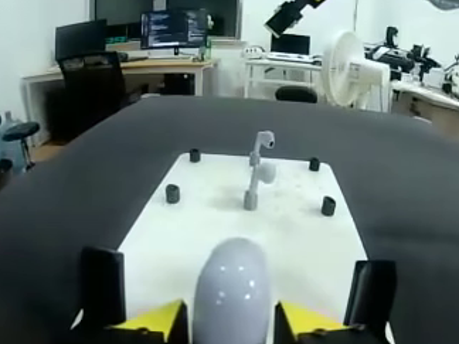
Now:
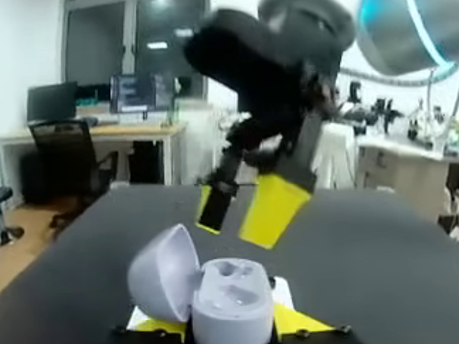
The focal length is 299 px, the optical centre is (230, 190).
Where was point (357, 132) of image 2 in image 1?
[392, 76]
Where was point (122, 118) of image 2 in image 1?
[153, 53]
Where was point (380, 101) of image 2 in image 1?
[417, 47]
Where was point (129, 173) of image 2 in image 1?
hidden
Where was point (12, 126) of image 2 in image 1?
[39, 66]
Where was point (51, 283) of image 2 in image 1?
[72, 167]
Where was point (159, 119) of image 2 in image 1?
[191, 55]
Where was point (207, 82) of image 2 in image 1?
[240, 22]
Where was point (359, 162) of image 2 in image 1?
[392, 105]
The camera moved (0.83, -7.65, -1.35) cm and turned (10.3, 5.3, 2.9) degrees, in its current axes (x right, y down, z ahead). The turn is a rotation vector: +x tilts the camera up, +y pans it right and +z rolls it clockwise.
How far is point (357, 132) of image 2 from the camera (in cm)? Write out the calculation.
Same point in image 1: (392, 76)
Lens distortion: too large to triangulate
Estimated depth ≈ 168.2 cm
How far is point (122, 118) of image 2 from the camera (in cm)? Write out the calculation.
Same point in image 1: (153, 53)
Lens distortion: too large to triangulate
Estimated depth ≈ 229.0 cm
